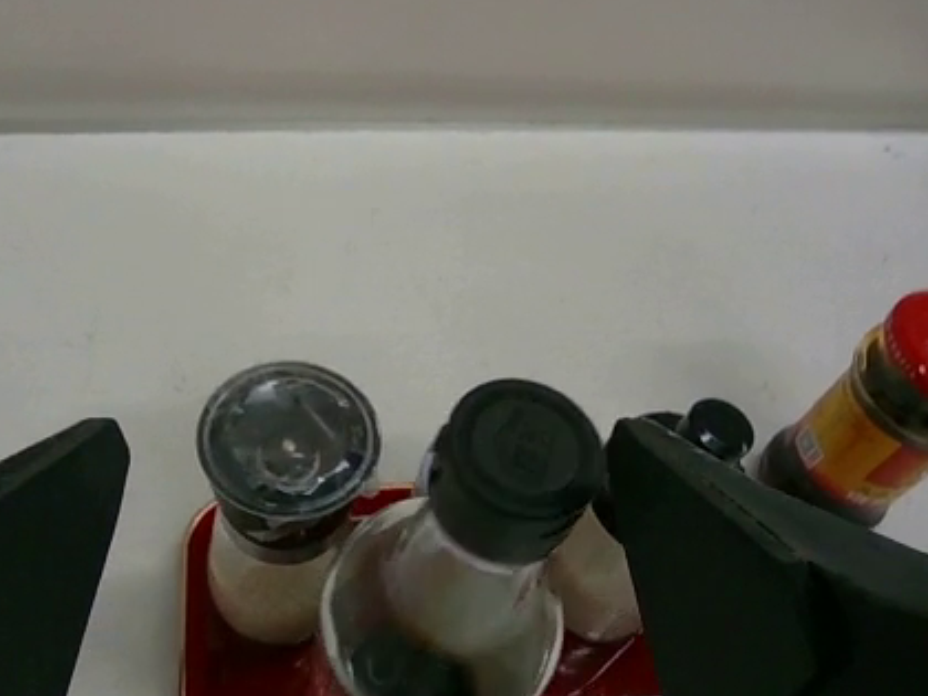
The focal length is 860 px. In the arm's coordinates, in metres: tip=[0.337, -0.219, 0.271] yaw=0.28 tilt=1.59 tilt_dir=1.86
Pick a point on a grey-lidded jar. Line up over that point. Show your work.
Grey-lidded jar: at (286, 440)
Spot straight below the gripper: (311, 649)
Offset right in the image ≈ -0.012 m
Offset up in the image ≈ 0.079 m
Image right, in the arm's axes = (cos(yaw), sin(yaw)) = (cos(0.28), sin(0.28)) = (0.961, 0.276)
Image up, in the arm's axes = (-sin(yaw), cos(yaw)) = (-0.276, 0.961)
Move = offset right × image right + offset up × image up = -0.012 × (0.961, 0.276) + 0.079 × (-0.276, 0.961) = (-0.033, 0.073) m
Goal = tip + move = (0.337, -0.219) + (-0.033, 0.073) = (0.304, -0.146) m
Distance to move = √((-0.033)² + 0.073²) = 0.080 m
Already lined up (within 0.02 m)? 0.080 ≥ 0.02, so no
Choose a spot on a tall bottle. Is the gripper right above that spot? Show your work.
Tall bottle: at (438, 617)
Spot straight below the gripper: (311, 649)
Offset right in the image ≈ 0.026 m
Offset up in the image ≈ -0.004 m
Image right, in the arm's axes = (cos(yaw), sin(yaw)) = (cos(0.28), sin(0.28)) = (0.961, 0.276)
Image up, in the arm's axes = (-sin(yaw), cos(yaw)) = (-0.276, 0.961)
Move = offset right × image right + offset up × image up = 0.026 × (0.961, 0.276) + (-0.004) × (-0.276, 0.961) = (0.026, 0.003) m
Goal = tip + move = (0.337, -0.219) + (0.026, 0.003) = (0.363, -0.216) m
Distance to move = √(0.026² + 0.003²) = 0.026 m
Lined up (within 0.02 m)? 0.026 ≥ 0.02, so no
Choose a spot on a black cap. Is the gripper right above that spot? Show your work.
Black cap: at (522, 451)
Spot straight below the gripper: (311, 649)
Offset right in the image ≈ 0.029 m
Offset up in the image ≈ 0.000 m
Image right, in the arm's axes = (cos(yaw), sin(yaw)) = (cos(0.28), sin(0.28)) = (0.961, 0.276)
Image up, in the arm's axes = (-sin(yaw), cos(yaw)) = (-0.276, 0.961)
Move = offset right × image right + offset up × image up = 0.029 × (0.961, 0.276) + 0.000 × (-0.276, 0.961) = (0.028, 0.008) m
Goal = tip + move = (0.337, -0.219) + (0.028, 0.008) = (0.365, -0.211) m
Distance to move = √(0.028² + 0.008²) = 0.029 m
Lined up (within 0.02 m)? 0.029 ≥ 0.02, so no
